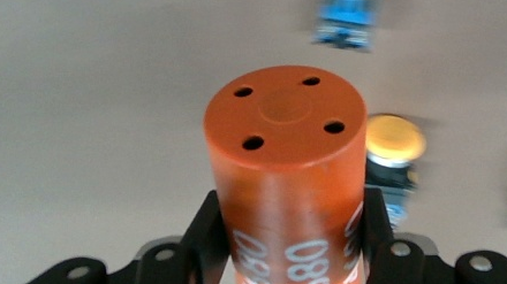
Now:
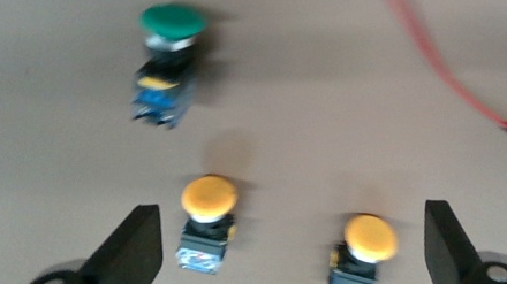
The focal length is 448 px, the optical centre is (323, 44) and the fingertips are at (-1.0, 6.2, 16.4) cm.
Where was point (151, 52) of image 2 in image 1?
out of view
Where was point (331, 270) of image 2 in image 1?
out of view
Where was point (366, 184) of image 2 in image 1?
out of view
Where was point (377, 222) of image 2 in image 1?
out of view
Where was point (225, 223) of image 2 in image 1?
[408, 168]
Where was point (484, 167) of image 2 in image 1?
out of view
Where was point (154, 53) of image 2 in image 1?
out of view
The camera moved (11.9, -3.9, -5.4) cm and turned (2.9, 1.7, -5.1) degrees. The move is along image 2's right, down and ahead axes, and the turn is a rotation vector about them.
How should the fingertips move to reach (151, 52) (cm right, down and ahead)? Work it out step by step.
Same point in image 1: out of view, so can't triangulate
Depth ≈ 28.7 cm
Right of the camera = (x - centre x) · depth / focal length = (151 - 323) · 28.7 / 448 = -11.0 cm
Down from the camera = (y - centre y) · depth / focal length = (52 - 44) · 28.7 / 448 = 0.5 cm
Offset = (right, down, depth) - fingertips = (-11.0, 0.5, 28.7) - (-1.0, 6.2, 16.4) = (-10.0, -5.7, 12.3) cm
Between the fingers? no
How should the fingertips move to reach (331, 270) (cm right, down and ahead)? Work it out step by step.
Same point in image 1: out of view, so can't triangulate
Depth ≈ 37.1 cm
Right of the camera ≈ 0.6 cm
Down from the camera ≈ 19.0 cm
Offset = (right, down, depth) - fingertips = (0.6, 19.0, 37.1) - (-1.0, 6.2, 16.4) = (1.6, 12.8, 20.7) cm
Between the fingers? no
